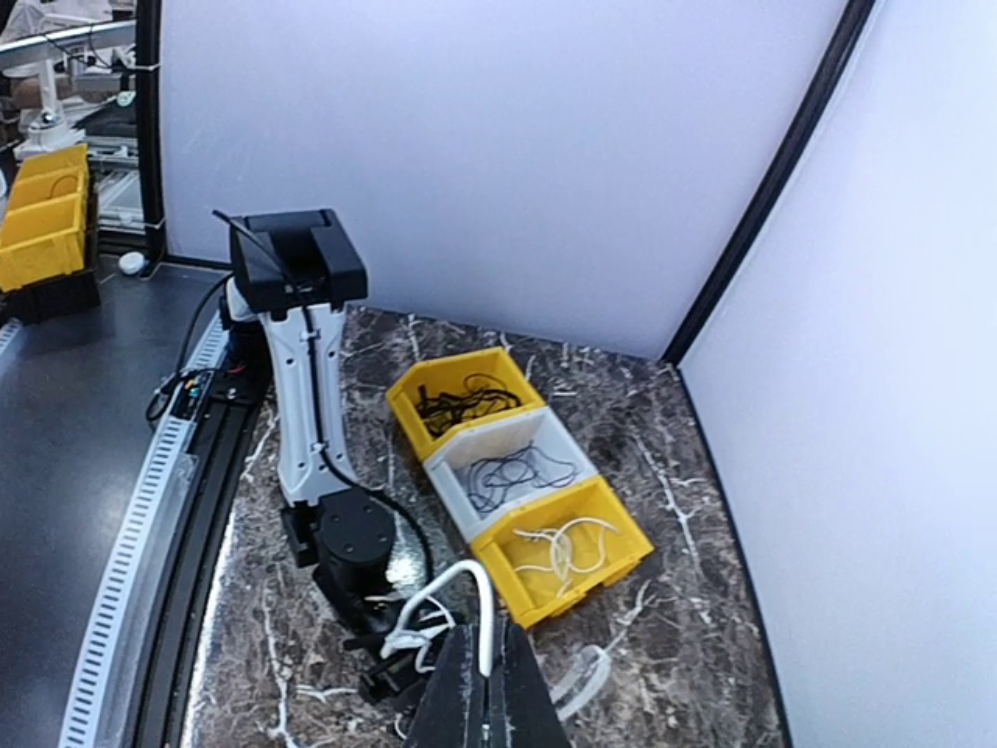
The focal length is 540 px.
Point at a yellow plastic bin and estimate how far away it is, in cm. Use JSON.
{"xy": [458, 374], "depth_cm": 75.6}
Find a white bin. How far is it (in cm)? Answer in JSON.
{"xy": [558, 460], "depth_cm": 68.6}
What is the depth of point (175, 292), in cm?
78.7
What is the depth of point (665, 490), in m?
0.771
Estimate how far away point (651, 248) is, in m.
0.893
